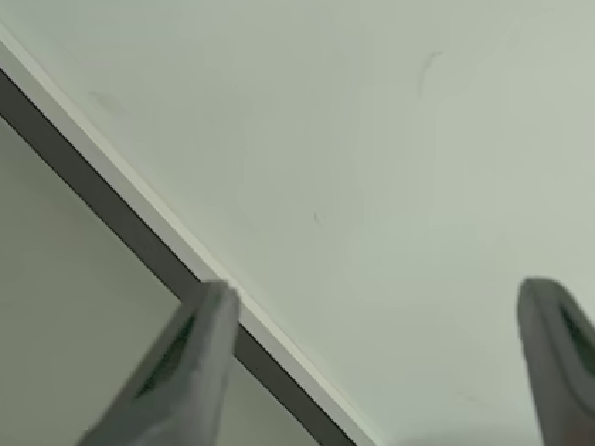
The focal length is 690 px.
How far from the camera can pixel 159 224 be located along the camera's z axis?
0.717m

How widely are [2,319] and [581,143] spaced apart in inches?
20.19

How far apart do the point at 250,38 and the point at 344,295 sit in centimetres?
27.8

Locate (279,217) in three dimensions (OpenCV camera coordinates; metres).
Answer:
(-0.016, -0.006, 0.688)

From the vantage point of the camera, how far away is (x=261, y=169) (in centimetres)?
66.4

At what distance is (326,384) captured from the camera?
797mm

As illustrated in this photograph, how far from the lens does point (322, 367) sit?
78.6 cm

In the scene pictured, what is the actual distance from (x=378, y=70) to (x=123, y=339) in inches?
14.05

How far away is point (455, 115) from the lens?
1.932ft

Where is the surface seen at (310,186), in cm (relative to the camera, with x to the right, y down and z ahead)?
(1.5, -3.5, 66.1)

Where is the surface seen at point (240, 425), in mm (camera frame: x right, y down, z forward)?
(-61, 221, 758)

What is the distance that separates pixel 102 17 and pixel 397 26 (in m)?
0.256

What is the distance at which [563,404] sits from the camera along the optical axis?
0.082 m

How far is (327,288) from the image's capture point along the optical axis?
0.722 m

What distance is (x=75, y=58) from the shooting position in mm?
648

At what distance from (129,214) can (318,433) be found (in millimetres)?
348

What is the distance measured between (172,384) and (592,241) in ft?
1.982

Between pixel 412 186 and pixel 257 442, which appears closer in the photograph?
pixel 412 186

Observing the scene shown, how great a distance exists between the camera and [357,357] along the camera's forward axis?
2.513 feet
